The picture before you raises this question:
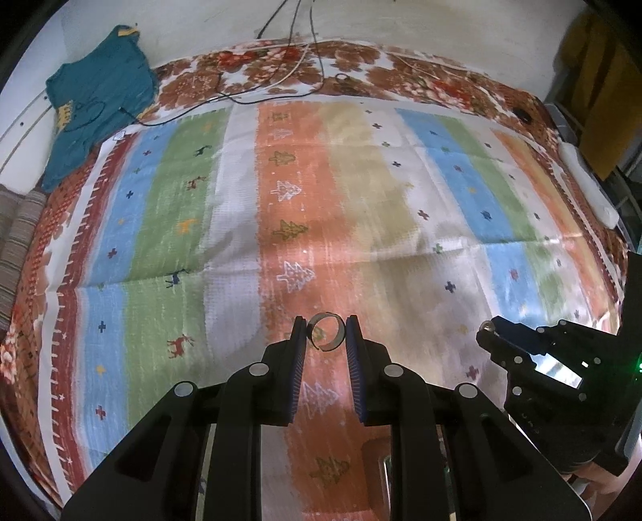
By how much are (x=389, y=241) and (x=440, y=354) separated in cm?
15.6

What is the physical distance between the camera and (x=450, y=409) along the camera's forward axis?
6.2 centimetres

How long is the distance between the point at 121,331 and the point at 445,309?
40.4cm

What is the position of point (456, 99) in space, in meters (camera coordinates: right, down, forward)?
(0.418, -0.528, 0.577)

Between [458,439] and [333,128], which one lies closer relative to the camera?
[458,439]

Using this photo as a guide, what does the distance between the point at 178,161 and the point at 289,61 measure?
47.4 centimetres

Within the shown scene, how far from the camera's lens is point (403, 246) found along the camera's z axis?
30.9cm

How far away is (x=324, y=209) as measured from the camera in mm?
326

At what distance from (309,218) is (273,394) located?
0.27m

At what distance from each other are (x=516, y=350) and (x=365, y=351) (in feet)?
0.43

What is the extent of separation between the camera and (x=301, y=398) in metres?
0.21

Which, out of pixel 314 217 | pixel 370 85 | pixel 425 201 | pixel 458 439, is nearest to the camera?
pixel 458 439

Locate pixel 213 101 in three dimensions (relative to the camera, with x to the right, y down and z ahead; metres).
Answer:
(-0.262, -0.379, 0.440)

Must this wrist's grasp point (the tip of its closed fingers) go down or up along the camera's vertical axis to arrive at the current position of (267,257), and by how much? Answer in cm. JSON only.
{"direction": "up", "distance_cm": 4.3}

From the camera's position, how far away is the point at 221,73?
492mm

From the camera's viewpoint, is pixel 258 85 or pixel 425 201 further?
pixel 258 85

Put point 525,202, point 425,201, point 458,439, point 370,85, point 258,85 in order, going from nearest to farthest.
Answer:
1. point 458,439
2. point 425,201
3. point 525,202
4. point 258,85
5. point 370,85

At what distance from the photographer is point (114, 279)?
0.24 metres

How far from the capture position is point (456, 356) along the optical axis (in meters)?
0.25

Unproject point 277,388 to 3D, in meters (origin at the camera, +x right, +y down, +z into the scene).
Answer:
(-0.016, 0.041, 0.072)

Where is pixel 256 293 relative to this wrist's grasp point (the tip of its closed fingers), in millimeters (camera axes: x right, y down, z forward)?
(-76, -3, 131)

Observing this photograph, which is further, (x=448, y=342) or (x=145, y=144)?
(x=145, y=144)

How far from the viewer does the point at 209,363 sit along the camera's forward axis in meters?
0.22

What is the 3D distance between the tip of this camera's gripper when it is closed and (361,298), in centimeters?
15.1

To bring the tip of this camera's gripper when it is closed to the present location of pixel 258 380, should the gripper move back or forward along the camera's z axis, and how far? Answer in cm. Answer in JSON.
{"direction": "back", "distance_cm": 5.8}

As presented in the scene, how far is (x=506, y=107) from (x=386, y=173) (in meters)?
0.79

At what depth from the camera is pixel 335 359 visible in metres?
0.24
